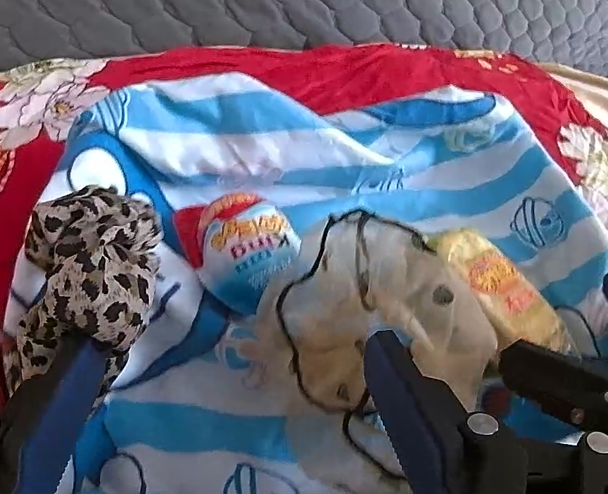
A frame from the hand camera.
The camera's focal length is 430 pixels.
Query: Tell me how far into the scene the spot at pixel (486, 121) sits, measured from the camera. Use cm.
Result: The camera is 25.6 cm from the spot at pixel (486, 121).
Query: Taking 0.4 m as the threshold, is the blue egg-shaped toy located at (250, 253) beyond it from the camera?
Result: no
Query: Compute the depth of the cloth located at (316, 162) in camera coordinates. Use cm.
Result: That's 23.7 cm.
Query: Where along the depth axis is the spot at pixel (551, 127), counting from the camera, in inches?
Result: It's roughly 14.6 in from the lens.
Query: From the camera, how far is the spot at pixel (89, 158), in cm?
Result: Roughly 18.6 cm.
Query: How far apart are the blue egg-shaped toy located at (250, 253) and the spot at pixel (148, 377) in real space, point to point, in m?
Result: roughly 0.068 m
